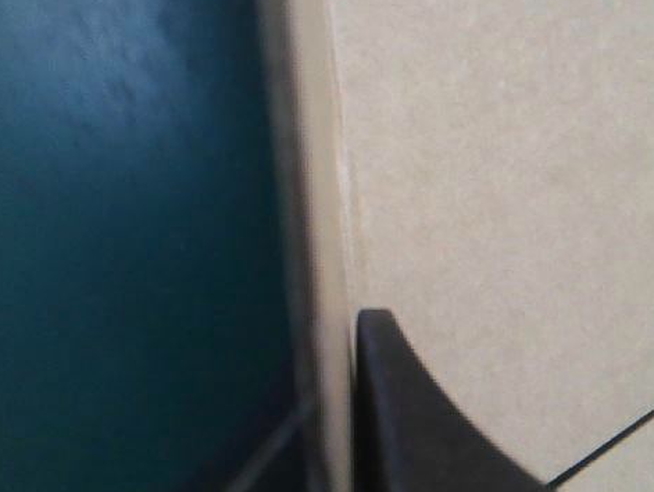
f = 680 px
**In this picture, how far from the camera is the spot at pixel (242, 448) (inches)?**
approx. 3.1in

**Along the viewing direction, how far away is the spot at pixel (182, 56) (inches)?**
approx. 7.8in

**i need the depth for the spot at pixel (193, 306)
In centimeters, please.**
approx. 21.5cm

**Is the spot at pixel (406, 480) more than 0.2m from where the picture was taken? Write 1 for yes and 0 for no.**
0

